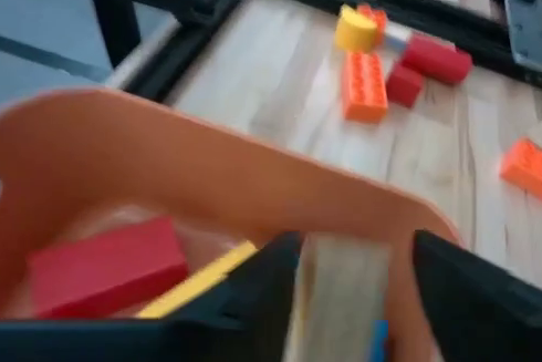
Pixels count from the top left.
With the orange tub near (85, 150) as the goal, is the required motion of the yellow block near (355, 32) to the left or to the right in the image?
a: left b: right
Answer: a
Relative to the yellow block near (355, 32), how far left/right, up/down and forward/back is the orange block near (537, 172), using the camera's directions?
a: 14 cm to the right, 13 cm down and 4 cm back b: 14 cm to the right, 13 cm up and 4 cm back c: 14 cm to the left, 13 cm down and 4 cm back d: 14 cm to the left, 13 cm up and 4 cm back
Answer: a
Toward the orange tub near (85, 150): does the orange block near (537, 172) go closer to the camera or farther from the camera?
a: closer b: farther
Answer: a
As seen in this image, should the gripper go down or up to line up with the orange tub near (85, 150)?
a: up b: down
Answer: a
